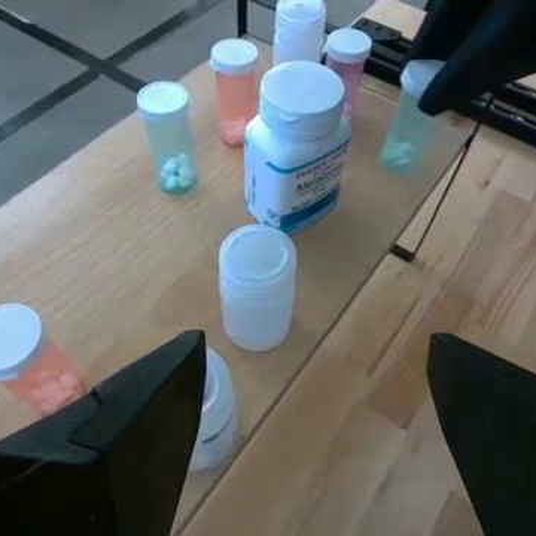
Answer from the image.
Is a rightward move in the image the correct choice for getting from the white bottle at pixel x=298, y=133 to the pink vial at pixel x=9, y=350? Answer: No.
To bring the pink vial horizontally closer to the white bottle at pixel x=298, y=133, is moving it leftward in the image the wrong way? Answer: Yes.
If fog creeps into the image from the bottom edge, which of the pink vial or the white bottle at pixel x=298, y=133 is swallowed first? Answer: The pink vial.
